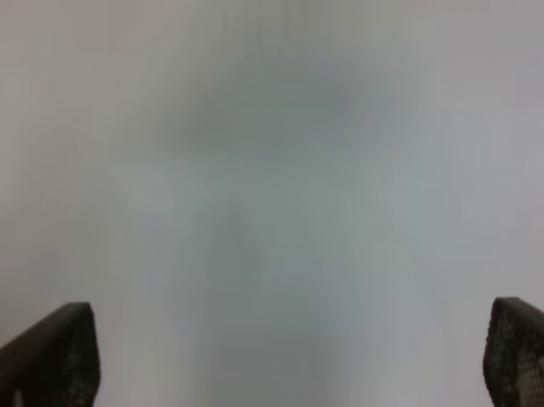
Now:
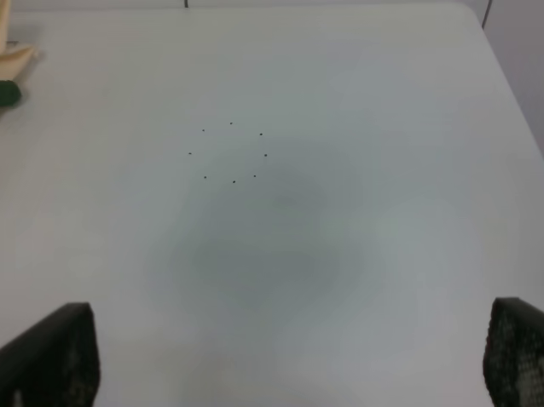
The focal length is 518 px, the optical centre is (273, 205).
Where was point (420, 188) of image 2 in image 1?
[498, 53]
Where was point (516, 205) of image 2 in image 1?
out of view
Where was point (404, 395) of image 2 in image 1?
[438, 304]
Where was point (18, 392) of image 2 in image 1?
on the gripper
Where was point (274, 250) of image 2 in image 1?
[309, 122]
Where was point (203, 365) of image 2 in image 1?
[220, 251]
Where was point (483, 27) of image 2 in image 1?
out of view
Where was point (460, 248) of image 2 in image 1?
[533, 137]
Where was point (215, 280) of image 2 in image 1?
[237, 153]
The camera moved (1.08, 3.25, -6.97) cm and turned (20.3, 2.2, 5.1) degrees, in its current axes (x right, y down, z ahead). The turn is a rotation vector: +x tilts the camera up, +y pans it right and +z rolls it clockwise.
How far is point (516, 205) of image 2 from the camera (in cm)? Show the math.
Same point in image 1: out of view, so can't triangulate
Estimated depth ≈ 47.4 cm
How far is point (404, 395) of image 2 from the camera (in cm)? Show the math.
Same point in image 1: (438, 304)
Lens distortion: small
Without the rotation = (438, 304) rotated by (-20.3, -2.2, -5.1) degrees = (456, 497)
Parallax in y = 497 - 395 = 102 px
Pixels from centre = 497 - 205 = 292 px
Depth = (focal length × move down - pixels from centre × move ahead) / parallax = (518 × 3.25 - 292 × (-6.97)) / 102 = (1683.5 - (-2035.24)) / 102 = 3718.74 / 102 = 36.5 cm
